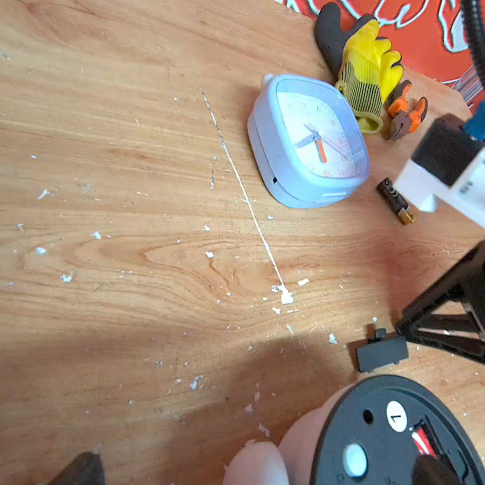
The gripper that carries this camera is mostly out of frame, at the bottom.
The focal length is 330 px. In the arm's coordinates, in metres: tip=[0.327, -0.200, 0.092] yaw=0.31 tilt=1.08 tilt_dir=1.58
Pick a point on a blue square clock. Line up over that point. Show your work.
Blue square clock: pixel (307, 140)
Where the gripper would land: (187, 479)
Offset right in the picture ~ 0.052 m
Offset up in the picture ~ 0.207 m
Picture right, in the arm's axes = (cos(yaw), sin(yaw)) = (cos(0.31), sin(0.31)) = (0.952, 0.305)
Picture up, in the arm's axes = (-sin(yaw), cos(yaw)) = (-0.305, 0.952)
Move = offset right * picture right + offset up * picture up = 0.052 * (0.952, 0.305) + 0.207 * (-0.305, 0.952) = (-0.014, 0.213) m
New position = tip + move = (0.327, -0.200) + (-0.014, 0.213) = (0.313, 0.013) m
Distance to move = sqrt((-0.014)**2 + 0.213**2) = 0.213 m
Lined up before the move (within 0.02 m)? 0.213 >= 0.02, so no
